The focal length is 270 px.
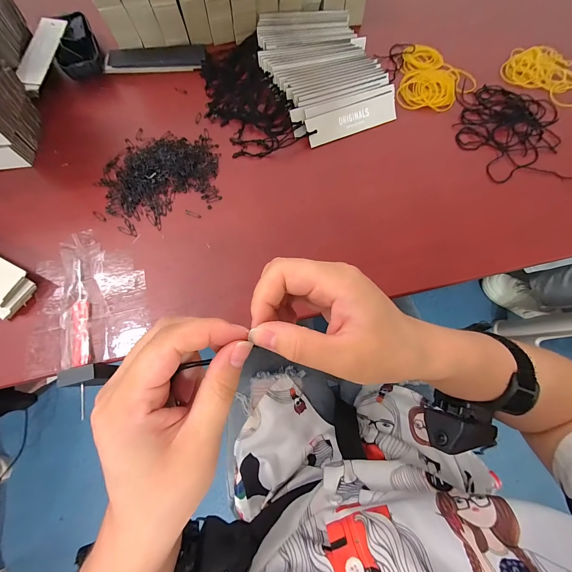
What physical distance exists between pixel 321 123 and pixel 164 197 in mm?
213

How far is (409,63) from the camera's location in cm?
40.5

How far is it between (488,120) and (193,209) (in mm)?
406

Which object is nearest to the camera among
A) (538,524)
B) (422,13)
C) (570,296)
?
(538,524)

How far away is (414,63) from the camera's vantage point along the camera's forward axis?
0.405 m

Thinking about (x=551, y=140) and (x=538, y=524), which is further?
(x=551, y=140)

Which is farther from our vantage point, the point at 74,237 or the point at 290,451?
the point at 290,451

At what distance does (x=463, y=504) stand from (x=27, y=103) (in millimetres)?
605

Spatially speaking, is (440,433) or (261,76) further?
(261,76)

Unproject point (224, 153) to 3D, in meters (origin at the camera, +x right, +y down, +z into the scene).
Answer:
(-0.077, -0.166, 0.343)

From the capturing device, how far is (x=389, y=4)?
1147 millimetres

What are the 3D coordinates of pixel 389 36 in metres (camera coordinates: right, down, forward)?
(0.454, -1.092, 1.202)

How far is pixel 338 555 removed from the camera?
0.665 ft

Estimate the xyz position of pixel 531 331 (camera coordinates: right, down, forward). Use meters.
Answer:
(0.846, 0.158, 0.949)

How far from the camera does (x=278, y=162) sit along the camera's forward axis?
0.348 meters

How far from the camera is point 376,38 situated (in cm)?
124.1

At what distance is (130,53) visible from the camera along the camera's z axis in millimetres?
392

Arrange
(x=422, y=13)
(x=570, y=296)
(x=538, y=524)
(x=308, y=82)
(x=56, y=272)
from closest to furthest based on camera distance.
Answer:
1. (x=538, y=524)
2. (x=56, y=272)
3. (x=308, y=82)
4. (x=570, y=296)
5. (x=422, y=13)

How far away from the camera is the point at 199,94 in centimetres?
37.7

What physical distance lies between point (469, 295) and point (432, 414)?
110.9cm

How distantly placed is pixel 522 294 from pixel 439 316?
1.013 ft

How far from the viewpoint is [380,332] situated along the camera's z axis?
15.3 centimetres

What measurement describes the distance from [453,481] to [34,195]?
63.0cm
